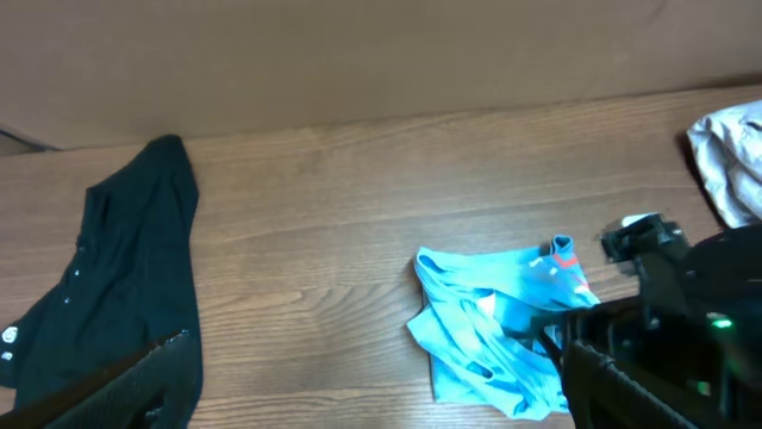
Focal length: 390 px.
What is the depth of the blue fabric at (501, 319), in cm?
48.2
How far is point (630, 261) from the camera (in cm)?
27.2
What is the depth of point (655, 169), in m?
0.56
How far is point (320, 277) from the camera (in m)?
0.52
